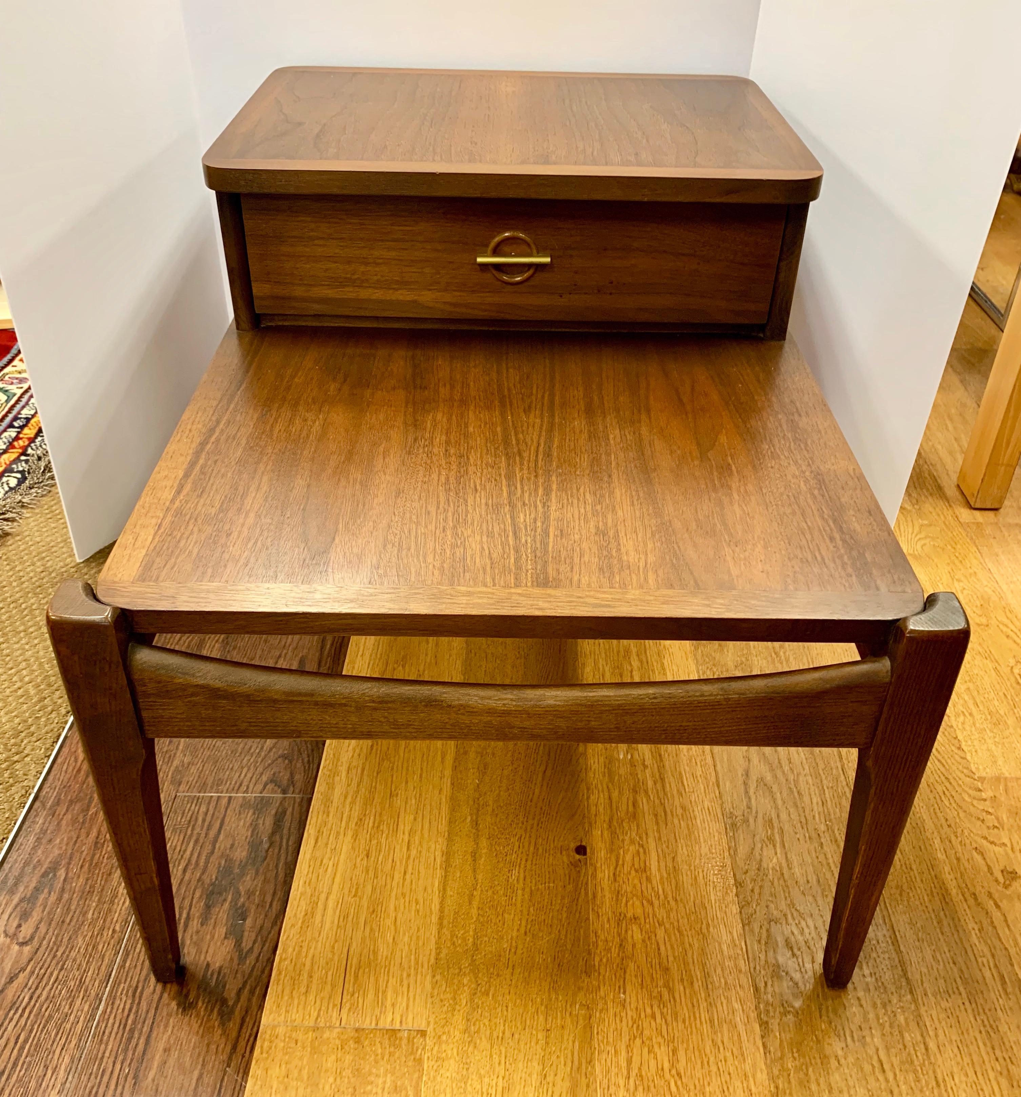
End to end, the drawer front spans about 15.9 inches.
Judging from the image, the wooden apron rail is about 18.3 inches long.
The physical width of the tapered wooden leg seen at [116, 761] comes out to 1.6 inches.
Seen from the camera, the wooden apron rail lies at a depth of 37.6 inches.
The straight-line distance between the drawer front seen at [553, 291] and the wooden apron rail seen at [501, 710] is 15.0 inches.
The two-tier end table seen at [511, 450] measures 18.7 inches across.
